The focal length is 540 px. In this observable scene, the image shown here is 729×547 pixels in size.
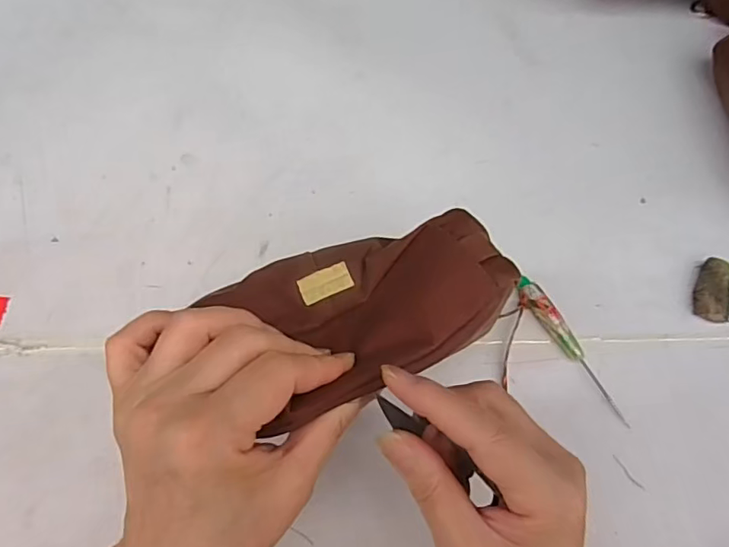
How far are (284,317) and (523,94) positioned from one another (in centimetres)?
34.8

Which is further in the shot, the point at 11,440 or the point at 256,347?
the point at 11,440

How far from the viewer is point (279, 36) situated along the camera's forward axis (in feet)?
1.680

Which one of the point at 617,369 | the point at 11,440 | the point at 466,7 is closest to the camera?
the point at 11,440

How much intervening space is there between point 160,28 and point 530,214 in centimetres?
38.1

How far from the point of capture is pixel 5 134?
0.431 meters

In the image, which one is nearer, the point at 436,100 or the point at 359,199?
the point at 359,199

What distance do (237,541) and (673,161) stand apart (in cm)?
44.8

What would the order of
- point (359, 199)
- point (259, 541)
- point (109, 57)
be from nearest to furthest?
point (259, 541)
point (359, 199)
point (109, 57)

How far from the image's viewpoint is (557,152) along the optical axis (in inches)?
18.29

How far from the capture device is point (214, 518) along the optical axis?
0.644 ft

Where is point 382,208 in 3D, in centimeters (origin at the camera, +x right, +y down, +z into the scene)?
(1.4, -5.1, 42.3)

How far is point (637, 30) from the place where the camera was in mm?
546

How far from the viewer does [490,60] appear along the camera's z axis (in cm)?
52.0

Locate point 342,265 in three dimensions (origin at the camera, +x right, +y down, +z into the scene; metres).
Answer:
(-0.012, -0.004, 0.282)

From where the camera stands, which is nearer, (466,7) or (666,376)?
(666,376)

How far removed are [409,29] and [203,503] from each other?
18.98 inches

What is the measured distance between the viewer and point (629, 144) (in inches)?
18.62

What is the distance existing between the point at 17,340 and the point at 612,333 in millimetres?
400

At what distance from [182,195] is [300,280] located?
0.184m

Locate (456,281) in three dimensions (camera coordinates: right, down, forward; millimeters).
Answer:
(42, 4, 246)

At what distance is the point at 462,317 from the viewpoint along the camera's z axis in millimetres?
244

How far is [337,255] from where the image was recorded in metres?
0.286
